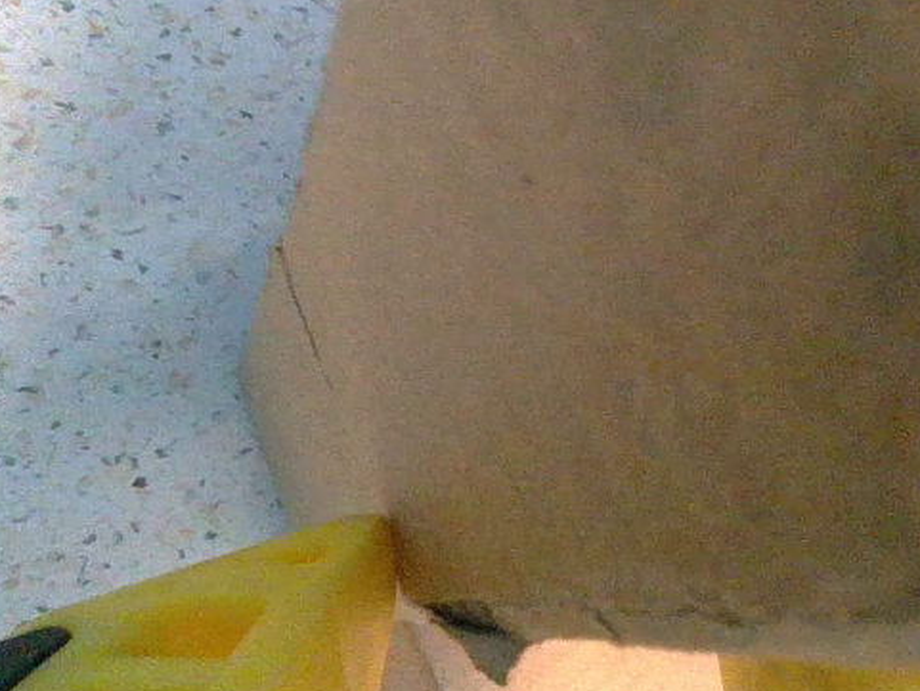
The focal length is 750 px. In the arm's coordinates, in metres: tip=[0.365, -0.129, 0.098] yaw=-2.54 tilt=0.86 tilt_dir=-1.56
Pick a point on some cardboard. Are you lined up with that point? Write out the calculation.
Cardboard: at (697, 297)
Where the gripper would land, going straight down: (343, 507)
Gap right in the picture: about -0.018 m (as if seen from straight overhead; perspective puts the point's pixel right of the landing spot)
Gap up in the picture: about 0.025 m
Picture right, in the arm's axes = (cos(yaw), sin(yaw)) = (cos(-2.54), sin(-2.54)) = (-0.824, -0.566)
Picture up, in the arm's axes = (-sin(yaw), cos(yaw)) = (0.566, -0.824)
Move = gap right * picture right + gap up * picture up = -0.018 * (-0.824, -0.566) + 0.025 * (0.566, -0.824) = (0.029, -0.010) m
Goal = tip + move = (0.365, -0.129) + (0.029, -0.010) = (0.394, -0.139) m
Length of the move = sqrt(0.029^2 + (-0.010)^2) = 0.031 m
Lined up (within 0.02 m)? 0.031 >= 0.02, so no
